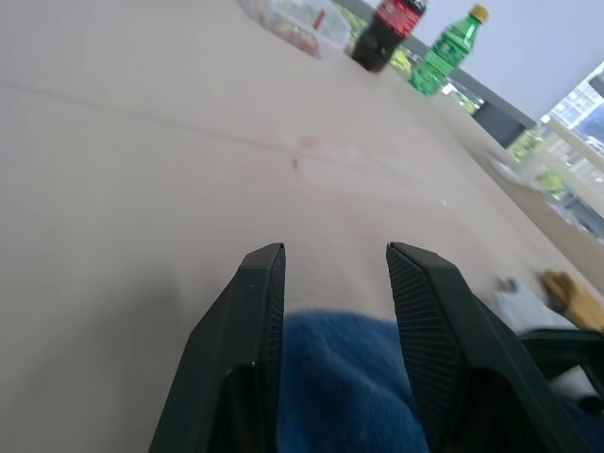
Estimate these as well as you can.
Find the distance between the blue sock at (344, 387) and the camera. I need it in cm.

10.5 cm.

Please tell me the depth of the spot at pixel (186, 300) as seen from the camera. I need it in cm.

12.1 cm.

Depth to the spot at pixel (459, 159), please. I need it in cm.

48.5 cm.

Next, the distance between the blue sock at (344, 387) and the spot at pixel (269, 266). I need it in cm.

4.6 cm.

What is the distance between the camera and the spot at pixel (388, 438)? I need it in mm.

96 mm.

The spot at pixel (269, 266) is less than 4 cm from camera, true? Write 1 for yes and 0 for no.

0

